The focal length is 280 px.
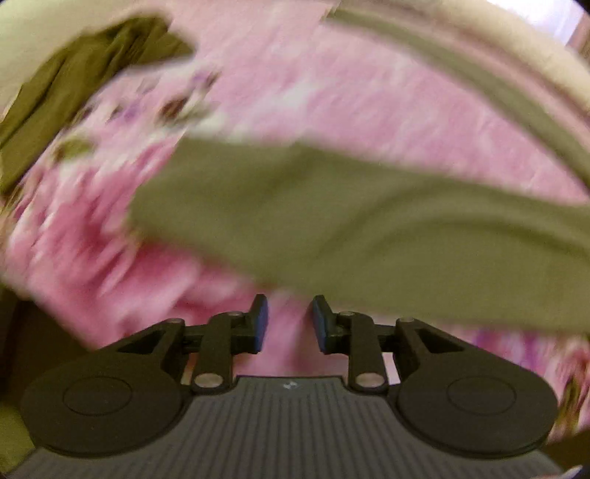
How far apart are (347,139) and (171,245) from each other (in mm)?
167

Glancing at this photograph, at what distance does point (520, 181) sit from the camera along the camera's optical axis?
22.8cm

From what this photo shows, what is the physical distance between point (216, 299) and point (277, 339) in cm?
4.5

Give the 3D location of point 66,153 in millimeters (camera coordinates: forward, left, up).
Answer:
(221, 247, 99)

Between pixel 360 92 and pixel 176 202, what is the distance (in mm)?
217

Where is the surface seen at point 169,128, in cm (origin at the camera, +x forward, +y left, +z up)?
(23.1, 11.5, 10.9)

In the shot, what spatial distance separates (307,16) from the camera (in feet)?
1.172

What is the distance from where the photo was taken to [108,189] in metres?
0.202

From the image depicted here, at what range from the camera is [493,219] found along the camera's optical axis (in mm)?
193

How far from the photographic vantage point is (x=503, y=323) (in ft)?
0.522

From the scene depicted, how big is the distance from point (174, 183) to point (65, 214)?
120mm

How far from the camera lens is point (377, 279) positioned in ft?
0.562

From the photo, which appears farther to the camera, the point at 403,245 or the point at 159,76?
the point at 159,76

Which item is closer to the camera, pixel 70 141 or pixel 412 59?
pixel 70 141

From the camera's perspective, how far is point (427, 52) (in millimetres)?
332

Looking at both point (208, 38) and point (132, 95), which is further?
point (208, 38)

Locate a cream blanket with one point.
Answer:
(516, 48)

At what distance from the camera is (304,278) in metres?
0.170
